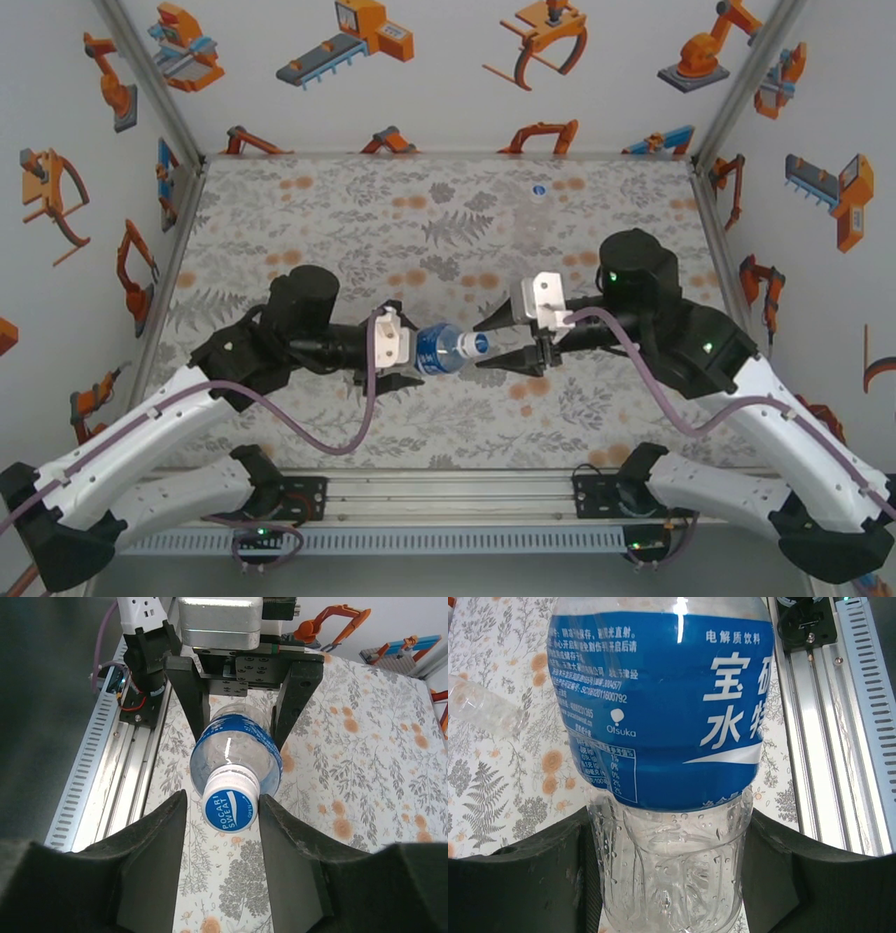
How far is the cap seen at (231, 805) from where the picture was taken?
(1) 582 millimeters (2) 286 millimeters (3) 69 millimeters (4) 141 millimeters
-> 4
